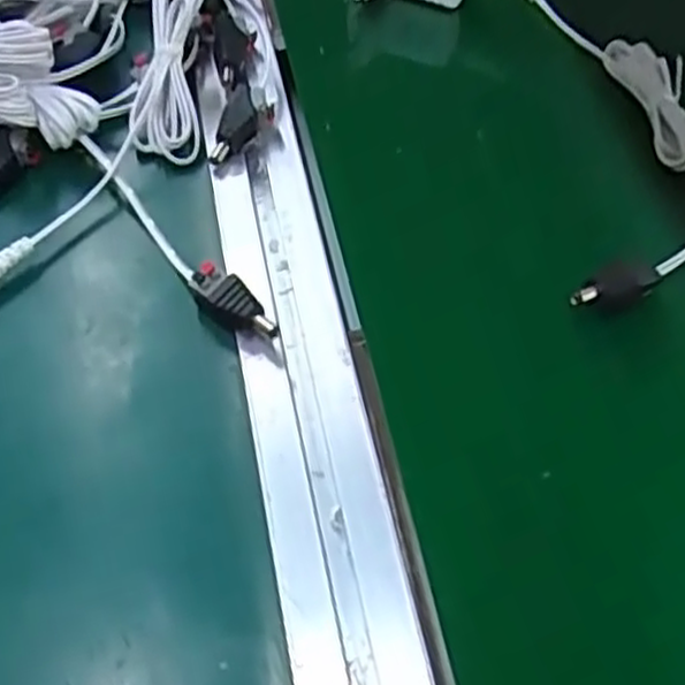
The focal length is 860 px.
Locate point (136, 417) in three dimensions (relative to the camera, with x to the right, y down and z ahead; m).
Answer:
(-0.071, 0.026, 0.296)

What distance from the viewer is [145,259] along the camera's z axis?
0.335 metres

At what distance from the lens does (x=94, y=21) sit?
0.371 meters

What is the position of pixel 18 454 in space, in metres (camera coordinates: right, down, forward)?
(-0.110, 0.038, 0.289)

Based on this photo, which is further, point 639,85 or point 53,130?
point 639,85

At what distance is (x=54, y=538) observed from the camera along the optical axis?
0.903 feet

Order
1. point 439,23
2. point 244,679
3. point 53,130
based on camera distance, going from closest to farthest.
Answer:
point 244,679 < point 53,130 < point 439,23

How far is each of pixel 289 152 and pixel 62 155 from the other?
0.098 meters

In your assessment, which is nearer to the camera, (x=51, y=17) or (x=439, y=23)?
(x=51, y=17)

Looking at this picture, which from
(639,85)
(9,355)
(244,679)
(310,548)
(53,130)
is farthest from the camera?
(639,85)

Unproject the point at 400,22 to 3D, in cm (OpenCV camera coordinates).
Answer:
(3.1, -17.1, 45.6)

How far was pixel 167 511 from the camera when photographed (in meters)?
0.279

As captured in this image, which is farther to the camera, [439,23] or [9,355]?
[439,23]

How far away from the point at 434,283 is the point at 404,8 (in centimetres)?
16.8

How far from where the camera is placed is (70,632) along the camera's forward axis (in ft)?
0.859

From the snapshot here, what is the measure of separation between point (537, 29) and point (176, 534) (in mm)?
339

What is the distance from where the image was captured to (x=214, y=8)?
399 mm

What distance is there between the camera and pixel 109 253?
0.340m

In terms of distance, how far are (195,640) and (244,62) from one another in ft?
0.847

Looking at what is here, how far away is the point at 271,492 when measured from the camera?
286 millimetres

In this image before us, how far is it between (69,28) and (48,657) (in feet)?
0.850

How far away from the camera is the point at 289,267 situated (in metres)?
0.344

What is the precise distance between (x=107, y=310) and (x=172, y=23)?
0.135m
